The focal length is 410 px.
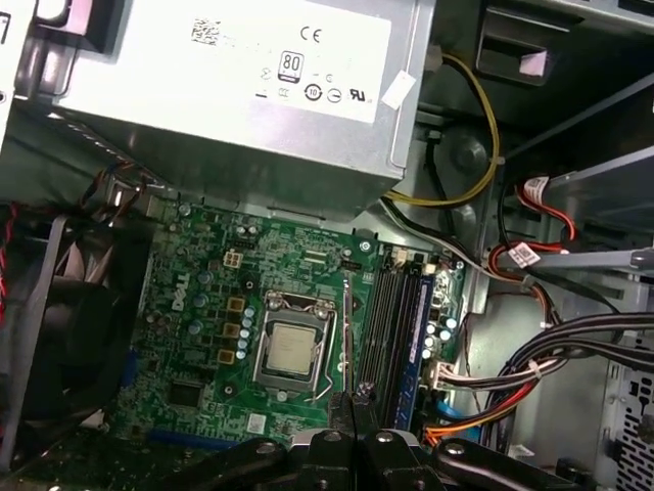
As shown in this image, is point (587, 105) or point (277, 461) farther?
point (587, 105)

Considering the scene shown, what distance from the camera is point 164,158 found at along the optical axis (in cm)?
19.7

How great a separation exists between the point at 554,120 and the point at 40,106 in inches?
11.52

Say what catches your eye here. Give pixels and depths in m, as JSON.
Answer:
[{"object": "blue strip", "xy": [414, 349], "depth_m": 0.275}, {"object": "socket", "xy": [294, 349], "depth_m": 0.283}]

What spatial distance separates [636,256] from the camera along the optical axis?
0.556 ft

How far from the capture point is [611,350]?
0.731ft

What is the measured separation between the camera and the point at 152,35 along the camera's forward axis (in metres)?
0.15

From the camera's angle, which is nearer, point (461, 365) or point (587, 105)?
point (587, 105)

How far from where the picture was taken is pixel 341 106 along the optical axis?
155 millimetres

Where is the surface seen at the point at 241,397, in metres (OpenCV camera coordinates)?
(-0.060, 0.103, 0.283)

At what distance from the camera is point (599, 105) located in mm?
216

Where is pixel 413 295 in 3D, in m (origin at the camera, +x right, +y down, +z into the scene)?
(0.061, 0.032, 0.287)

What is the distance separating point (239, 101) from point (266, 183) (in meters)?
0.06

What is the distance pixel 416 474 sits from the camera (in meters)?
0.09

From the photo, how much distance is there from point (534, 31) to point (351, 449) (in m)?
0.17

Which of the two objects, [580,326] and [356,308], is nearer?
[580,326]

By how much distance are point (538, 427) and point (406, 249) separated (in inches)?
7.17

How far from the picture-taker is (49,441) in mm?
166
